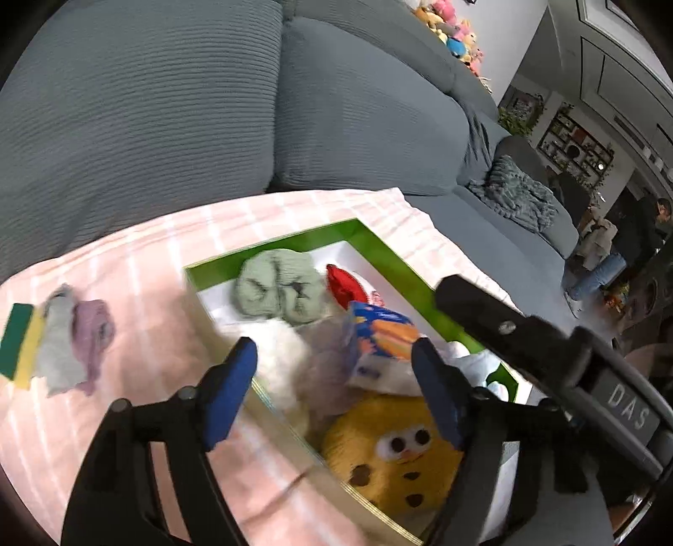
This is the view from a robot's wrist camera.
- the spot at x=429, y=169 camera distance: 61.0 centimetres.
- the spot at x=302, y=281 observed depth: 24.4 centimetres.
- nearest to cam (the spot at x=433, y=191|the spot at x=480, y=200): The spot at x=433, y=191.
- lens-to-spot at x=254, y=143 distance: 32.5 centimetres.
